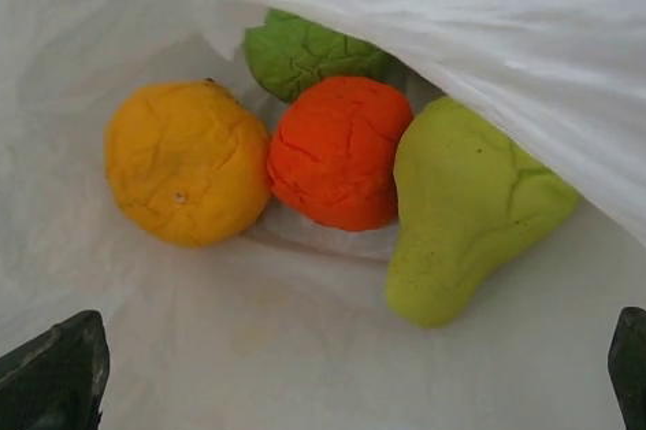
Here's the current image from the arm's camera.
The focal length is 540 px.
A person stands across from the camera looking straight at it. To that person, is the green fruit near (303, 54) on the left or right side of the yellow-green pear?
Right.

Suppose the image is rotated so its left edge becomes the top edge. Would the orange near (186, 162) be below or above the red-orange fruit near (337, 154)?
Above.

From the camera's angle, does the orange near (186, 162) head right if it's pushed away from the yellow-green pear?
No.

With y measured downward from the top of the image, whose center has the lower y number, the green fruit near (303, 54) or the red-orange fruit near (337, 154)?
The green fruit.

